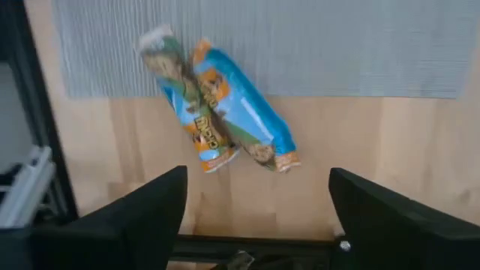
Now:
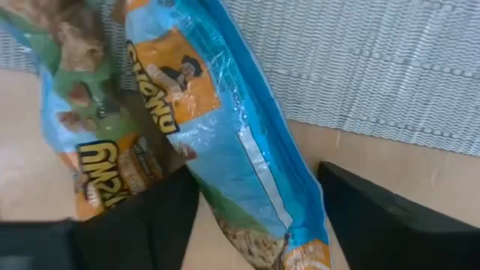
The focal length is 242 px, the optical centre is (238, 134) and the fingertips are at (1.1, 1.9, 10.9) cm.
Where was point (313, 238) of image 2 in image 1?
[290, 150]
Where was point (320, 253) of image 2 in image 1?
[294, 157]
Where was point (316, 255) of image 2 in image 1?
[292, 158]
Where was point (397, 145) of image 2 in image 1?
[315, 97]
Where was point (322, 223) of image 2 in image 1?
[292, 141]
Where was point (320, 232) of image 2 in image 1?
[292, 146]
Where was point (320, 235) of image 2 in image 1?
[293, 148]
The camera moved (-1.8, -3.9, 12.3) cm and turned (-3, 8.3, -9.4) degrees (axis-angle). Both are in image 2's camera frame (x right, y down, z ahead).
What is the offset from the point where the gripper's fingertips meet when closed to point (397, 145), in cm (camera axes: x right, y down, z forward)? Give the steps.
Same point in image 1: (315, 97)
Lens distortion: small
Corrected for the turn = (315, 97) rotated by (3, -8.3, 9.4) degrees = (284, 95)
Parallax in x = 284 - 397 = -113 px
Pixels from centre = 284 - 238 = 46 px
Depth = (focal length × move right - pixels from centre × move ahead) / parallax = (242 × (-1.8) - 46 × 12.3) / (-113) = (-435.6 - 565.8) / (-113) = -1001.4 / (-113) = 8.9 cm
Right of the camera = (x - centre x) × depth / focal length = (397 - 238) × 8.9 / 242 = 5.8 cm
Down from the camera = (y - centre y) × depth / focal length = (145 - 134) × 8.9 / 242 = 0.4 cm
From the fingertips = (right, down, depth) - fingertips = (5.8, 0.4, 8.9) - (1.1, 1.9, 10.9) = (4.7, -1.5, -2.0) cm
Between the fingers? no
